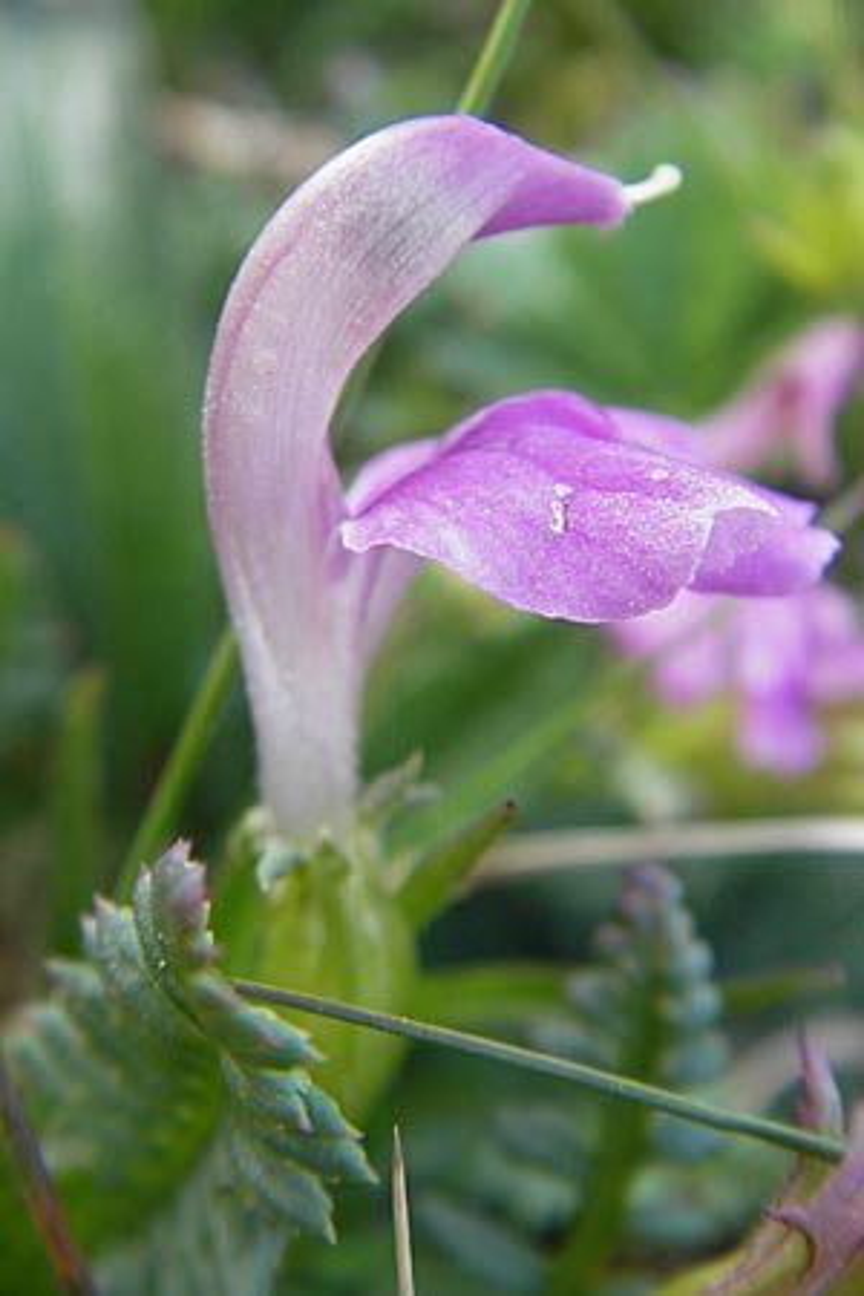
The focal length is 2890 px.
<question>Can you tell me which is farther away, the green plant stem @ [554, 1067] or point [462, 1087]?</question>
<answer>point [462, 1087]</answer>
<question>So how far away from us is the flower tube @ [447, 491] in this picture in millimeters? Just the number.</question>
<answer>70</answer>
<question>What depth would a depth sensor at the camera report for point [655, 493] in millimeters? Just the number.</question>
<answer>68</answer>
